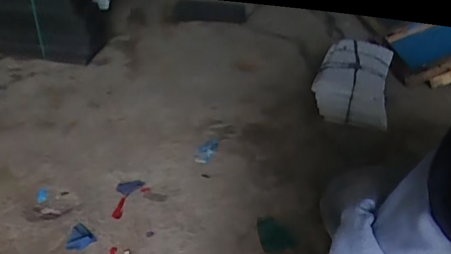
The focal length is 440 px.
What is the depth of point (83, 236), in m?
0.722
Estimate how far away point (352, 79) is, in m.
1.129
